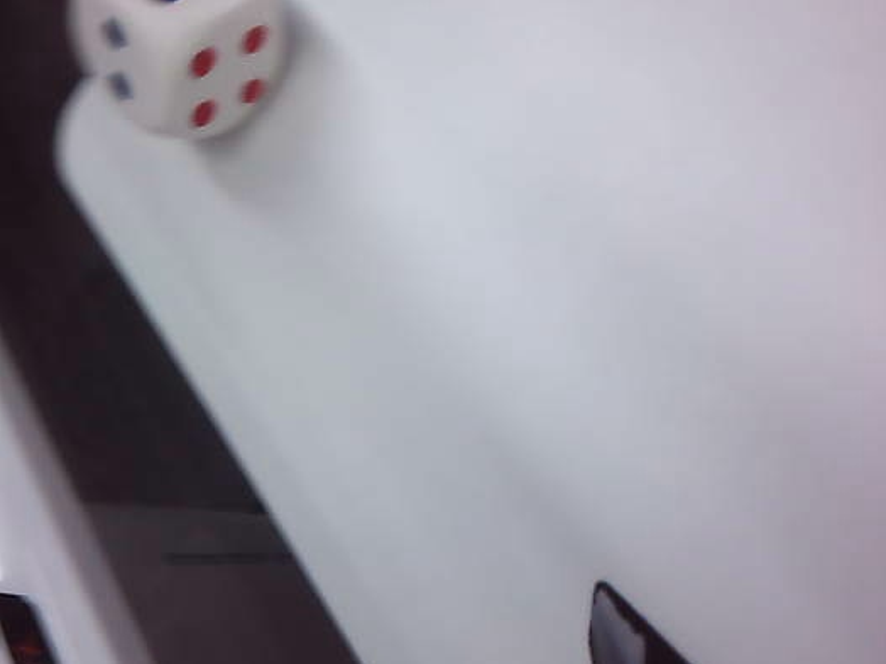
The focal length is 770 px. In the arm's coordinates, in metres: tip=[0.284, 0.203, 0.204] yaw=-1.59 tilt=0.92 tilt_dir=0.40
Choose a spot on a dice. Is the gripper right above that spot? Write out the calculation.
Dice: pixel (180, 29)
Going straight down, the gripper lands at: (644, 537)
Gap right in the image ≈ -0.177 m
Gap up in the image ≈ 0.228 m
Image right, in the arm's axes = (cos(yaw), sin(yaw)) = (cos(-1.59), sin(-1.59)) = (-0.019, -1.000)
Image up, in the arm's axes = (-sin(yaw), cos(yaw)) = (1.000, -0.019)
Move = gap right · image right + gap up · image up = -0.177 · (-0.019, -1.000) + 0.228 · (1.000, -0.019) = (0.231, 0.173) m
Goal = tip + move = (0.284, 0.203) + (0.231, 0.173) = (0.515, 0.376) m
Distance to move = √(0.231² + 0.173²) = 0.289 m
Lined up (within 0.02 m)? 0.289 ≥ 0.02, so no
